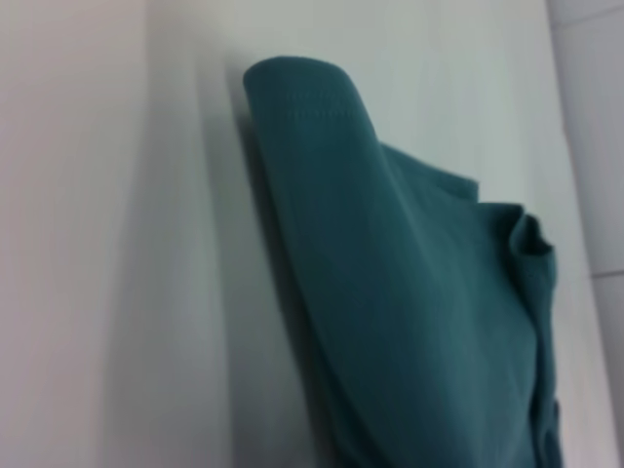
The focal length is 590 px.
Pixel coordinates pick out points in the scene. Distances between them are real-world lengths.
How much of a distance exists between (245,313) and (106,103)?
80mm

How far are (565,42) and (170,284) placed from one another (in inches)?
34.77

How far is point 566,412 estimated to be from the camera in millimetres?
563

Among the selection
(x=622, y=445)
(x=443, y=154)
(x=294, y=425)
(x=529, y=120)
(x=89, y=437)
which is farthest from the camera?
(x=622, y=445)

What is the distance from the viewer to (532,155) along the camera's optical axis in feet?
2.11

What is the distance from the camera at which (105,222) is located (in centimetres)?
16.7

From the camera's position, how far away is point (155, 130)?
18.5 cm

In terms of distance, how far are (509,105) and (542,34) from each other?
32.1 centimetres

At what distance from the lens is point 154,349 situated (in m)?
0.17

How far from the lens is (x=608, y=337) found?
81.4 cm

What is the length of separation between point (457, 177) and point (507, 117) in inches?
8.48

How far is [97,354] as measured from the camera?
15.8 cm

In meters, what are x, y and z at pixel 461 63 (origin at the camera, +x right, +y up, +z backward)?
(0.123, 0.138, -0.474)

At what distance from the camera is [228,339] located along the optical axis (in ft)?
0.64

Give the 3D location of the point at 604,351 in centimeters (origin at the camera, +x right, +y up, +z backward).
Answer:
(40.1, -15.3, -80.9)

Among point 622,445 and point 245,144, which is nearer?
point 245,144

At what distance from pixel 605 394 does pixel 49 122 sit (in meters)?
0.79

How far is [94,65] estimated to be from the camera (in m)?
0.17

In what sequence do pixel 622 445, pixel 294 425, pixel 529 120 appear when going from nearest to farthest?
pixel 294 425, pixel 529 120, pixel 622 445

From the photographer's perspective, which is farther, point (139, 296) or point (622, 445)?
point (622, 445)

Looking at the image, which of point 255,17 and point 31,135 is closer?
point 31,135

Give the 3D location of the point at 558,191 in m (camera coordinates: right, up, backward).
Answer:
(0.307, 0.057, -0.729)

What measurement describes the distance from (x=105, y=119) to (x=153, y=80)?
0.080 ft
